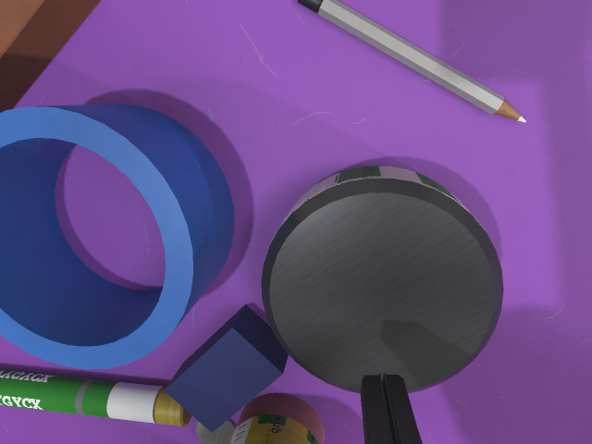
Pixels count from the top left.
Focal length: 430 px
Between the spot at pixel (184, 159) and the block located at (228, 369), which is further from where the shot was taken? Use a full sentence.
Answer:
From the camera's viewpoint, the farther of the block located at (228, 369) and the spot at pixel (184, 159) is the block located at (228, 369).
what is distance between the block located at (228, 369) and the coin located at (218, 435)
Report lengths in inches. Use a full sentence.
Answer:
The distance from the block located at (228, 369) to the coin located at (218, 435) is 2.3 in.
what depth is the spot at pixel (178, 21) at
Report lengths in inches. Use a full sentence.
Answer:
From where the picture was taken, the spot at pixel (178, 21) is about 6.5 in away.
